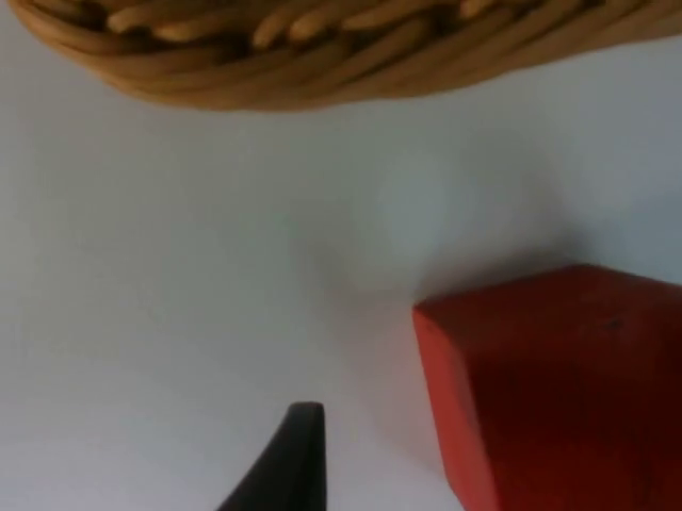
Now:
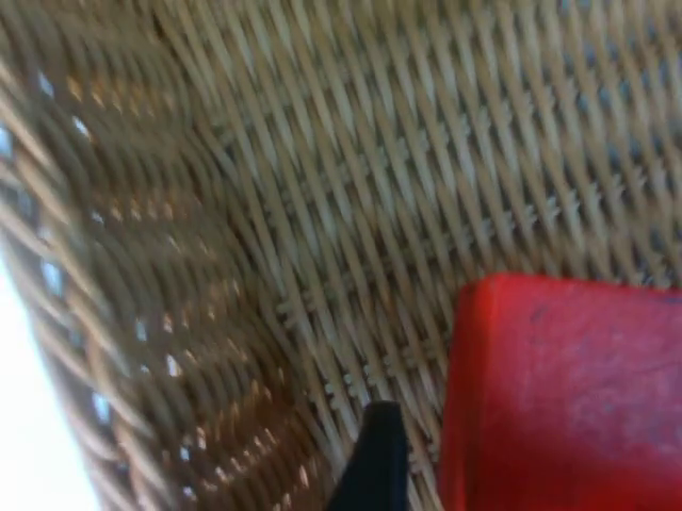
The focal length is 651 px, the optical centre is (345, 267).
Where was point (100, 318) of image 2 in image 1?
out of view
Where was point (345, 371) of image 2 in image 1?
out of view
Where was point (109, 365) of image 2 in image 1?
out of view
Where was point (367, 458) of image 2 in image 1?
on the gripper
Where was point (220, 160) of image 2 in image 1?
out of view
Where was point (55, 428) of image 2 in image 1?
out of view
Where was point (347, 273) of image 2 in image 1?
out of view
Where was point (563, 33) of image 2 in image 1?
out of view
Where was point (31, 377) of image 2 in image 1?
out of view
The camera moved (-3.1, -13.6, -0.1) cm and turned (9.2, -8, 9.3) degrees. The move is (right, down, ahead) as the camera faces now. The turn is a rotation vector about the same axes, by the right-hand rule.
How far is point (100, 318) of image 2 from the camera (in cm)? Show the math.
Match in image 1: out of view, so can't triangulate
Depth: about 11.1 cm
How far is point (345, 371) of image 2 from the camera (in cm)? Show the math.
Match in image 1: out of view, so can't triangulate
Depth: about 16.3 cm
